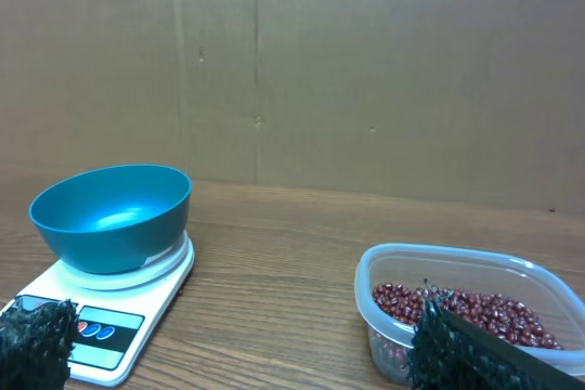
Find the true width of the blue bowl. Answer in a sentence.
Answer:
That'd be about 138 mm.
Of the two, the blue bowl and the white scale, which one is farther back? Tell me briefly.
Answer:
Farther: the blue bowl
